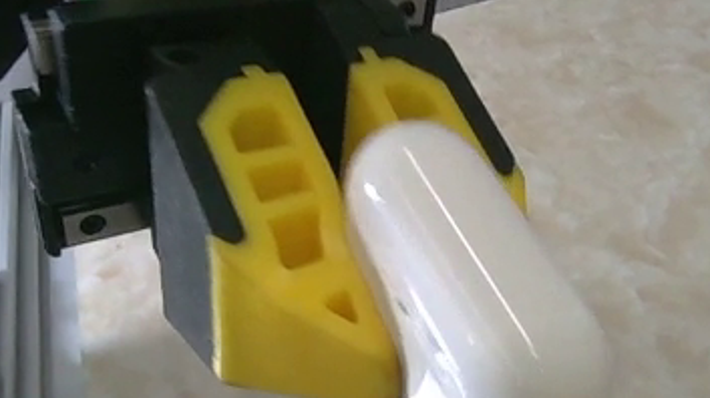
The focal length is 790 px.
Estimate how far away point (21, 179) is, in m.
0.632
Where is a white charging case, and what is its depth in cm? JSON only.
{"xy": [481, 318], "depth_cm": 11.2}
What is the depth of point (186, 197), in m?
0.138
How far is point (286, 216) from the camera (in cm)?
13.8
